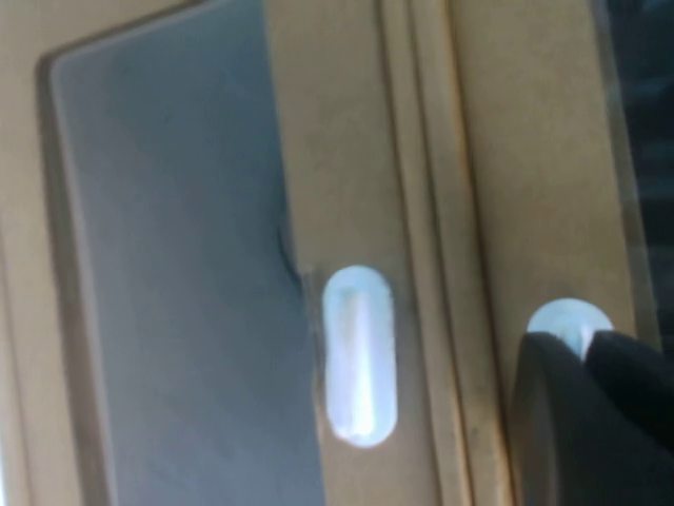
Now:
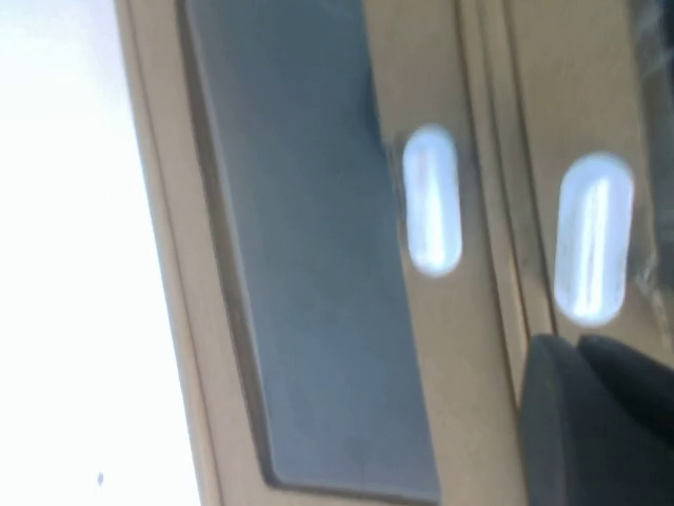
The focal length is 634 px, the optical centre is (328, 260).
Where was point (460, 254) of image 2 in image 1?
[394, 424]
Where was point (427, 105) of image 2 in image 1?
[356, 235]
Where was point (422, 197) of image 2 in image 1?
[348, 351]
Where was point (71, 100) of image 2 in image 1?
out of view
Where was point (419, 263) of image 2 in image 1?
[340, 431]
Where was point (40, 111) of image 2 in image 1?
out of view
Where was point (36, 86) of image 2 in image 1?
out of view
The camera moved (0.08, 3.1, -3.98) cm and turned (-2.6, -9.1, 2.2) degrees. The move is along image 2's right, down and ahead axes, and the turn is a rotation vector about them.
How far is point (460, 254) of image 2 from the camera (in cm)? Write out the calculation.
In image 1: (394, 424)
Lens distortion: small
Corrected for the turn = (394, 424) rotated by (2.6, 9.1, -2.2) degrees = (503, 393)
Shift in y = 393 - 254 = 139 px
Pixels from centre = 393 - 260 = 133 px
Depth = (focal length * move down - pixels from centre * move ahead) / shift = (634 * 3.1 - 133 * (-3.98)) / 139 = (1965.4 - (-529.34)) / 139 = 2494.74 / 139 = 17.9 cm
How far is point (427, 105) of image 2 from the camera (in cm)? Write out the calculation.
In image 1: (356, 235)
Lens distortion: small
Corrected for the turn = (356, 235) rotated by (2.6, 9.1, -2.2) degrees = (457, 202)
Shift in y = 202 - 105 = 97 px
Pixels from centre = 202 - 260 = -58 px
Depth = (focal length * move down - pixels from centre * move ahead) / shift = (634 * 3.1 - (-58) * (-3.98)) / 97 = (1965.4 - 230.84) / 97 = 1734.56 / 97 = 17.9 cm
